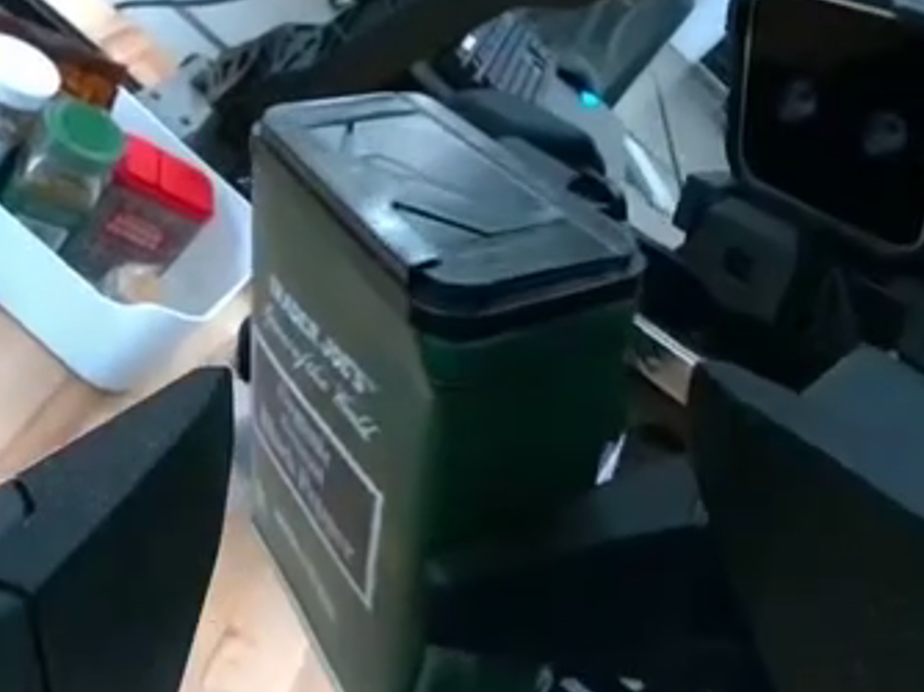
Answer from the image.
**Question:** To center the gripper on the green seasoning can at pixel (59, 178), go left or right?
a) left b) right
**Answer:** a

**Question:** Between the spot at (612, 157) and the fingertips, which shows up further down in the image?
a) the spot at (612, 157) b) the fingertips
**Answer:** b

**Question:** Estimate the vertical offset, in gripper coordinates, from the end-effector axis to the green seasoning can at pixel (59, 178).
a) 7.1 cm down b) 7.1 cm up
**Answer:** a

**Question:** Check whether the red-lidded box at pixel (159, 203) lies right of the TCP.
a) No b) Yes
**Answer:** a

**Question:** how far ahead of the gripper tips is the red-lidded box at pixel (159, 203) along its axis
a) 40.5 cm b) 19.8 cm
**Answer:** a

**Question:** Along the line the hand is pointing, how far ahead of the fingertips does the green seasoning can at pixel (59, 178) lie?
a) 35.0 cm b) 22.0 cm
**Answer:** a

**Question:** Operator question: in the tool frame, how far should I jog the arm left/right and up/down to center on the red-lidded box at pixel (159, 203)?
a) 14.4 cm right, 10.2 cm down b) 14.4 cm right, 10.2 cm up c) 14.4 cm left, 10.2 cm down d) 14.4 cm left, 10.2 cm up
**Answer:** c

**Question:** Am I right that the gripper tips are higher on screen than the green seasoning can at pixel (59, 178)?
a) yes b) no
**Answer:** b

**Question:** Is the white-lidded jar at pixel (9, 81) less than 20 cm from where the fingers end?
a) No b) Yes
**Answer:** a

